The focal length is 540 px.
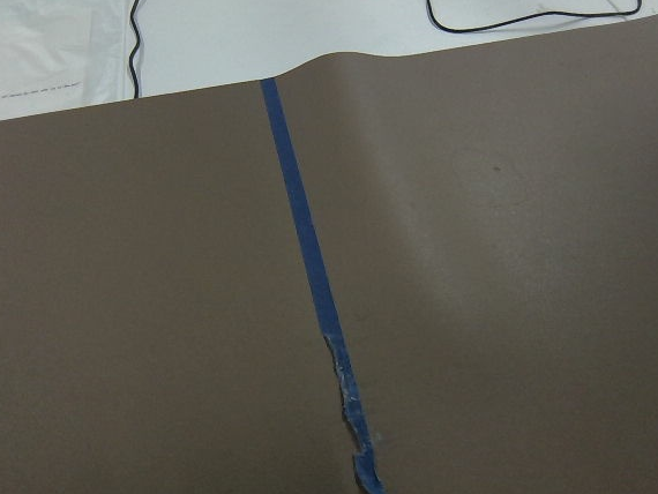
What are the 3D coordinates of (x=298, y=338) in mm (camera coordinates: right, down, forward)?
(-15, 45, 262)

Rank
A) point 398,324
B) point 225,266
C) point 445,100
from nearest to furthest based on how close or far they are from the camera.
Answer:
point 398,324 → point 225,266 → point 445,100

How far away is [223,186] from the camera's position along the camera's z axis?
319 mm

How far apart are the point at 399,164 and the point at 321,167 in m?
0.048

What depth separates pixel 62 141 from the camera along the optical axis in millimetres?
343

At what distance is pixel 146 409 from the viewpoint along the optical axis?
245mm

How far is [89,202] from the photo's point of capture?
31.4cm

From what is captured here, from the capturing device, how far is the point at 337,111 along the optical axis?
0.350 meters

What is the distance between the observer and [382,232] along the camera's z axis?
296mm

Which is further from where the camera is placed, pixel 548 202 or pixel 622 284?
pixel 548 202

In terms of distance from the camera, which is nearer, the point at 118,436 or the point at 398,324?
the point at 118,436

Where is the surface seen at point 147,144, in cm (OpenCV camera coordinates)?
(-11.4, -6.4, 33.9)

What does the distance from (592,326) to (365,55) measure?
9.19 inches

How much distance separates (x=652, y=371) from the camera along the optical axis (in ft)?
0.812

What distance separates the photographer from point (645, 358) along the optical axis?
25.1cm

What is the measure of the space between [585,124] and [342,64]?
6.52 inches

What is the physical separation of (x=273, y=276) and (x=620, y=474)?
18.3cm

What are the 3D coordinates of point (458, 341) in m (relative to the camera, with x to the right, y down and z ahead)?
(0.063, 0.046, 0.259)

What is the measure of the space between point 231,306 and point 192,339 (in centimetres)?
2.5

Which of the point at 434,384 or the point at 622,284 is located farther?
the point at 622,284

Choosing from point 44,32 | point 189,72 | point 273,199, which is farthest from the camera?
point 44,32

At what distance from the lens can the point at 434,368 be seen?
0.252 metres

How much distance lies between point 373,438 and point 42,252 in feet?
0.663
